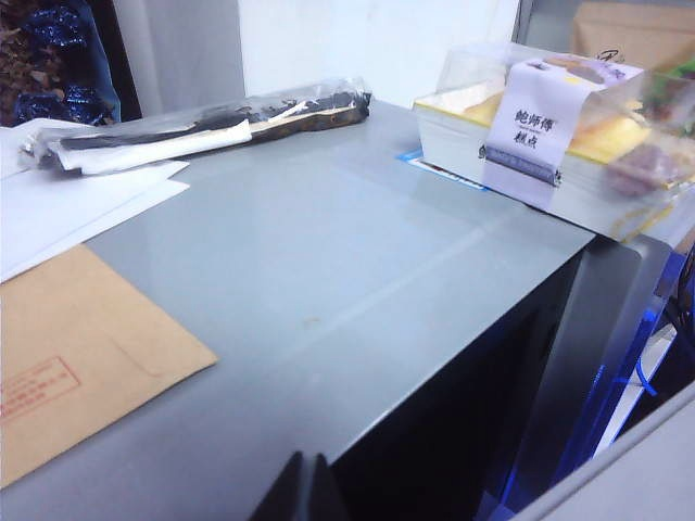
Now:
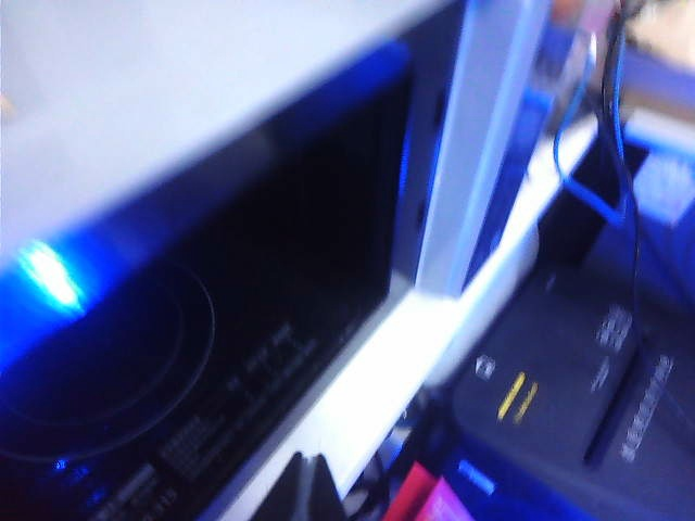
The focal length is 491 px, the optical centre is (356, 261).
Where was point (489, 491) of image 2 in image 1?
out of view
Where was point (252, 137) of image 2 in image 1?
[417, 398]
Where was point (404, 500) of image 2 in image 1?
out of view
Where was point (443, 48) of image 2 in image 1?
[559, 291]
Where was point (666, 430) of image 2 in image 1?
out of view
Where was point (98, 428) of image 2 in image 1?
out of view
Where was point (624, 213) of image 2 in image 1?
out of view
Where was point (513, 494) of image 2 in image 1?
out of view
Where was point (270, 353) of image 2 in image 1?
out of view
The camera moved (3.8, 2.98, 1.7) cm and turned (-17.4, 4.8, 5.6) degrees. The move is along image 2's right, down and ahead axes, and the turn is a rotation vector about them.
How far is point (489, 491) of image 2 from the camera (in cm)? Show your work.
Same point in image 1: out of view, so can't triangulate
Estimated depth: about 62.8 cm
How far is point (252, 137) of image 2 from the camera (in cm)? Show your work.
Same point in image 1: (417, 398)
Lens distortion: small
Corrected for the turn = (417, 398) rotated by (17.4, -4.8, -5.6) degrees = (379, 241)
Parallax in x = 379 - 252 = 127 px
Pixels from centre = 379 - 356 = 23 px
Depth = (focal length * move right - pixels from centre * move ahead) / parallax = (491 * 3.8 - 23 * 1.7) / 127 = (1865.8 - 39.1) / 127 = 1826.7 / 127 = 14.4 cm
